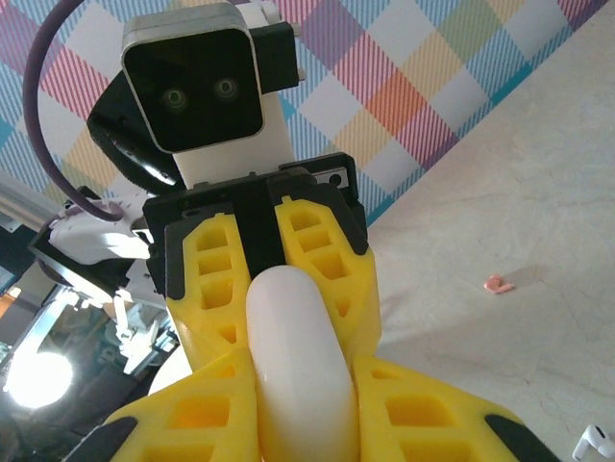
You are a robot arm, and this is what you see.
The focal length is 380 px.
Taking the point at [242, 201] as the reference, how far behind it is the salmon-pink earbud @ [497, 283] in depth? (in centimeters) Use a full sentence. Measured from the camera, the salmon-pink earbud @ [497, 283] sits behind the point at [242, 201] by 28.8 cm.
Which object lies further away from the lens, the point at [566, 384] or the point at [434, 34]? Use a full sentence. Of the point at [566, 384] and the point at [434, 34], the one farther from the camera is the point at [434, 34].
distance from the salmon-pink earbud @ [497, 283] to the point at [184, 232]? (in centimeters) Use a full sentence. Taking depth into account, the salmon-pink earbud @ [497, 283] and the point at [184, 232] are 41.6 cm apart.
